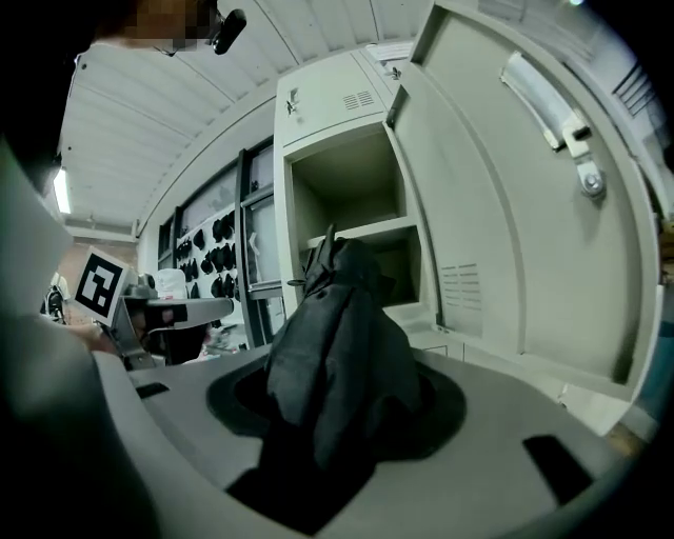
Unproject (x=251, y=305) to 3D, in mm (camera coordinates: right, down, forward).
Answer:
(-718, 327, 1198)

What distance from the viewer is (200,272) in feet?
5.114

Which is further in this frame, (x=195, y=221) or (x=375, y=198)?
(x=195, y=221)

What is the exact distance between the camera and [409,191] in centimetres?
25.2

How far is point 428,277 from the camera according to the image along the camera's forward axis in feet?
0.801

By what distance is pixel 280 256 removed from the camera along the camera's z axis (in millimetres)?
314

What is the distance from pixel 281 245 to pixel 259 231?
3.746 feet

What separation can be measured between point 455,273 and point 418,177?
16.8 centimetres

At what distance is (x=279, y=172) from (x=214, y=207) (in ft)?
6.123

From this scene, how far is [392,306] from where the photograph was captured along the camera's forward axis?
1.596 feet

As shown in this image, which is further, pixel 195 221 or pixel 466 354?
pixel 195 221

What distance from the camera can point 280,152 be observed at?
331mm

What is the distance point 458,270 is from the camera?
7.16 inches

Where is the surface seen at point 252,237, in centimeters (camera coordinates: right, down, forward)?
(-74.5, -25.1, 127.1)

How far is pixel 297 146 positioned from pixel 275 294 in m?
1.015

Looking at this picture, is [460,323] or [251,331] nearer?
[460,323]

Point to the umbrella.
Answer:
(338,347)

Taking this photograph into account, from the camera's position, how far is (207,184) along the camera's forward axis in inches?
64.02
